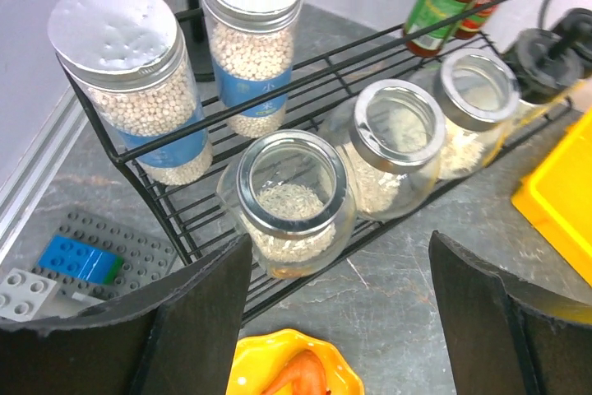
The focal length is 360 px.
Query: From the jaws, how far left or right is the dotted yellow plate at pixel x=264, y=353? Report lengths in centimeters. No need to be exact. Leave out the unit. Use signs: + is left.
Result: 9
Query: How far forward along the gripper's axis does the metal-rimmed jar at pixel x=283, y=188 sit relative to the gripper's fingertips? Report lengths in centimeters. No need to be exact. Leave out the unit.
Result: 6
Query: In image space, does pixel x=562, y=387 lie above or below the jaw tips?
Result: below
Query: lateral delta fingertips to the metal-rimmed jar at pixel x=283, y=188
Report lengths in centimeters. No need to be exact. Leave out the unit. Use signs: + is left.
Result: 4
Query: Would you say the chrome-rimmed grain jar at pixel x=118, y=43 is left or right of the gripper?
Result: left
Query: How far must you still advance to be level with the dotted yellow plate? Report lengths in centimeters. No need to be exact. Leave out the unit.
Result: 4
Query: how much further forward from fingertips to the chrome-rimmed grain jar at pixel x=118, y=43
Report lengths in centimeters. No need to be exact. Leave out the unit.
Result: 9
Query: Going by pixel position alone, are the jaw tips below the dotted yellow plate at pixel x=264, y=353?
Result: no
